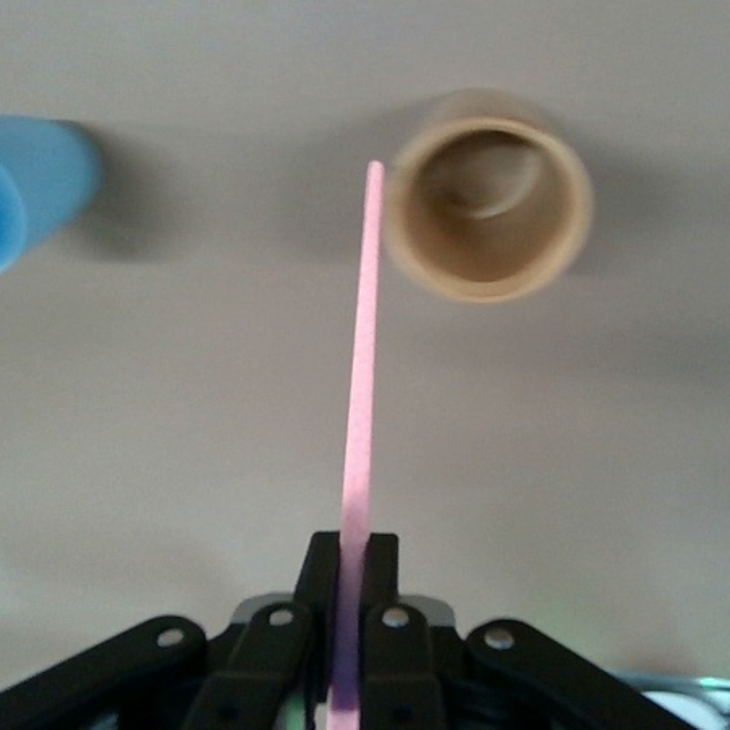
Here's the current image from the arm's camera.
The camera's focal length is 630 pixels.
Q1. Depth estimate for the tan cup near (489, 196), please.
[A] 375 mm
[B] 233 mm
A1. [A]

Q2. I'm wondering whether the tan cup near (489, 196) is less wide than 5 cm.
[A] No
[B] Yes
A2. [A]

